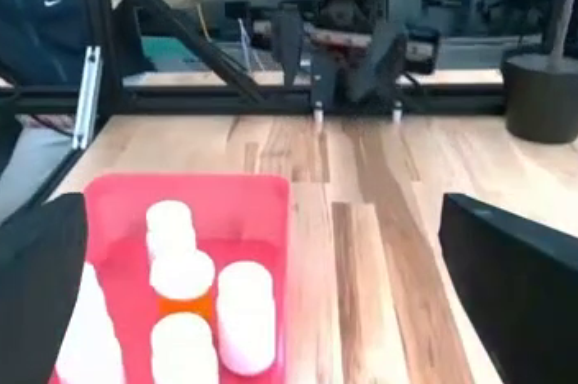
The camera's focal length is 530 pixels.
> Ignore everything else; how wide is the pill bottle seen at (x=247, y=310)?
about 3.8 centimeters
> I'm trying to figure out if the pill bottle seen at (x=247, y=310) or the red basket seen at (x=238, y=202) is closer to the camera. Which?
the pill bottle
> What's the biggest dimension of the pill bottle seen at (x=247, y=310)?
about 7.8 centimeters
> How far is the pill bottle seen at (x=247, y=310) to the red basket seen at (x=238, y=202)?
about 16.4 centimeters
